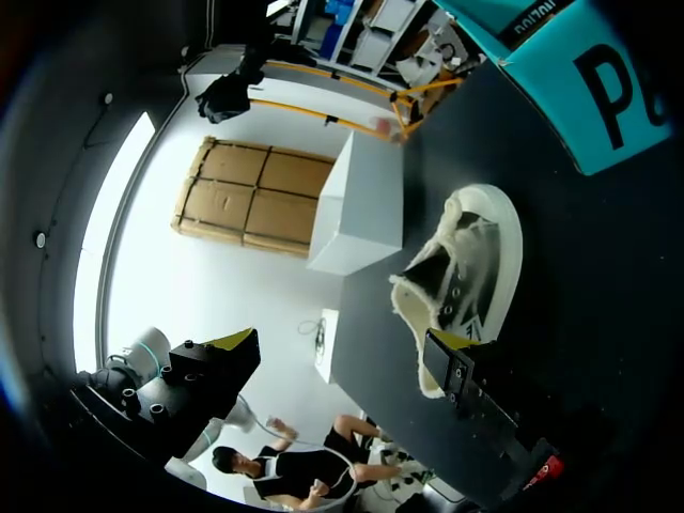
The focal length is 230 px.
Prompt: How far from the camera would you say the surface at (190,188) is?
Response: Approximately 134.3 centimetres.

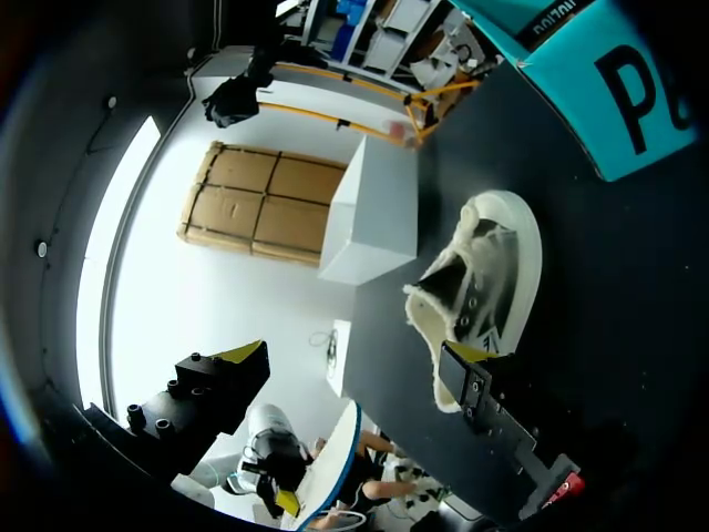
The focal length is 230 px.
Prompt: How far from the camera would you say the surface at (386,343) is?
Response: Approximately 50.7 centimetres.

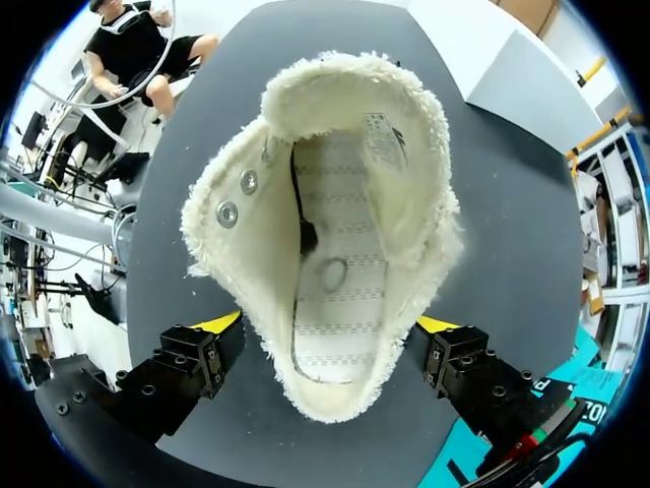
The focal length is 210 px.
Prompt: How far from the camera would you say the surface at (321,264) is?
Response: Approximately 15.3 centimetres.

